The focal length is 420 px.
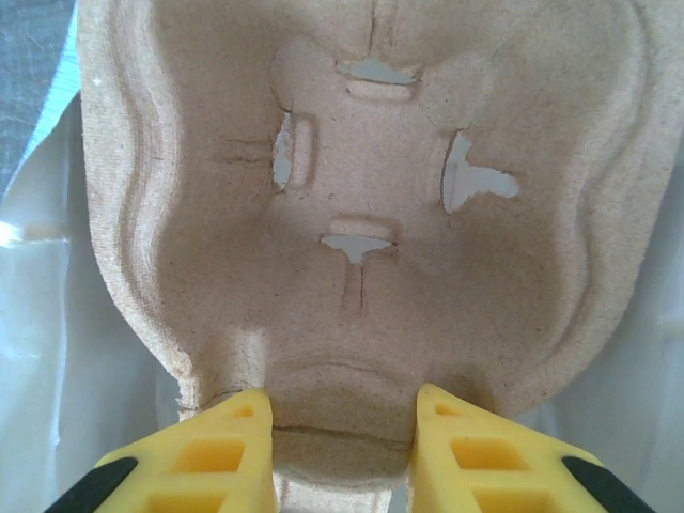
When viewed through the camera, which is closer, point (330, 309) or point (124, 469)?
point (124, 469)

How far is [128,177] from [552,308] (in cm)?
8.5

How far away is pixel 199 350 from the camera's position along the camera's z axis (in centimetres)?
8.7

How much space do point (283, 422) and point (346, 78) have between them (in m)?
0.085

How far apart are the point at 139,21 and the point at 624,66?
0.267ft

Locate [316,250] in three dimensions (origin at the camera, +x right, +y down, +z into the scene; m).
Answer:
(-0.008, -0.001, 0.119)

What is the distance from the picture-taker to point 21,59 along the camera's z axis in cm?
34.7

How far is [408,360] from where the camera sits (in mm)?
88

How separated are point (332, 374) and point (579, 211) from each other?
57 mm

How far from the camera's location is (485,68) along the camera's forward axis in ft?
0.330

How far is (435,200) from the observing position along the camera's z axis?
118 millimetres

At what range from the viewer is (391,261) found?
0.121m

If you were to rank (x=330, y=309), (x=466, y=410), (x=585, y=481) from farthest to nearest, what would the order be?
(x=330, y=309)
(x=466, y=410)
(x=585, y=481)

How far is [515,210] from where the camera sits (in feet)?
0.320

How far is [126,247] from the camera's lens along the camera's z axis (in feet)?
0.256

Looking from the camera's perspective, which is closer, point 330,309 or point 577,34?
point 577,34

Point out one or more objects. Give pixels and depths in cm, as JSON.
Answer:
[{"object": "brown pulp cup carrier", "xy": [363, 182], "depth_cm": 11.8}]

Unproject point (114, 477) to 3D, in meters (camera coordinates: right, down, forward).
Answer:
(-0.033, 0.032, 0.058)
